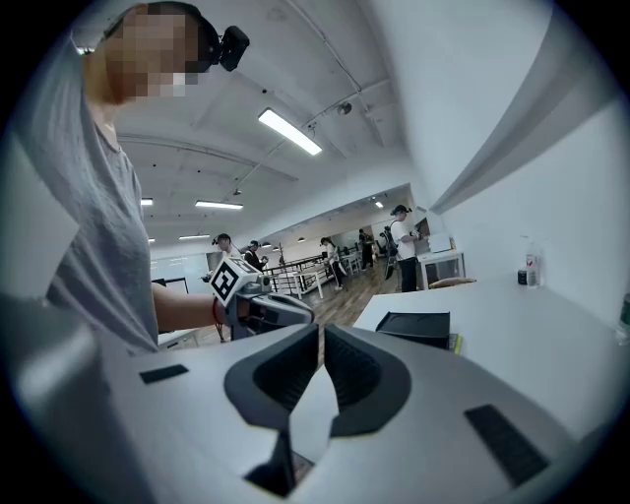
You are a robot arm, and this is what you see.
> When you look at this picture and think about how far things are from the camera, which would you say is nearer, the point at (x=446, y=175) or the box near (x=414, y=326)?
the box near (x=414, y=326)
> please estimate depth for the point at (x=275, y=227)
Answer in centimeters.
468.6 centimeters
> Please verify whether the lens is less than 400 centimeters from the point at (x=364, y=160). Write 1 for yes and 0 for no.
1
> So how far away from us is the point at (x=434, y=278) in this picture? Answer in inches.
104.4 inches
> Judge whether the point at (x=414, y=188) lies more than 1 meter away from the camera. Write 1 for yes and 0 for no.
1
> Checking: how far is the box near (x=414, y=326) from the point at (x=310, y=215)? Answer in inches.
148.1 inches
